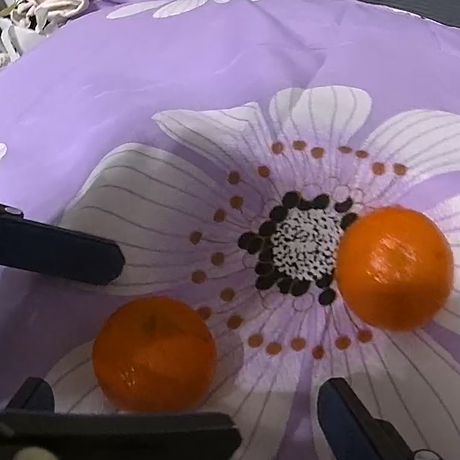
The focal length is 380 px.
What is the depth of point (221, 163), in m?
0.164
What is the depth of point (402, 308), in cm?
11.1
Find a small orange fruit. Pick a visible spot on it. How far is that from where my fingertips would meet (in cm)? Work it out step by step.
Where the fingertips would meet: at (193, 385), depth ≈ 12.9 cm
Small orange fruit: at (156, 347), depth ≈ 11.4 cm
Forward = object depth − fingertip depth = 11.4 − 12.9 = -1.5 cm
Right of the fingertips ≈ -1.2 cm
Down from the fingertips ≈ -1.6 cm
Straight-line distance = √(forward² + right² + down²) = √((-1.5)² + (-1.2)² + (-1.6)²) = 2.5 cm
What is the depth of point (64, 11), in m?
0.460
